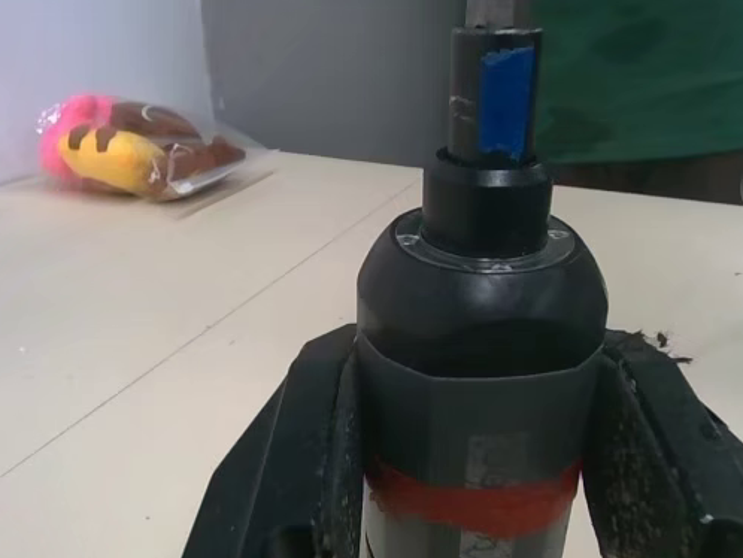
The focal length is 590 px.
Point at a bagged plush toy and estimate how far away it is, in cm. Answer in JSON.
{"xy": [106, 143], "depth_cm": 57.4}
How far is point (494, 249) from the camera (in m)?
0.072
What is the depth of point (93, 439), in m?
0.261
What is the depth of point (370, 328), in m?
0.077
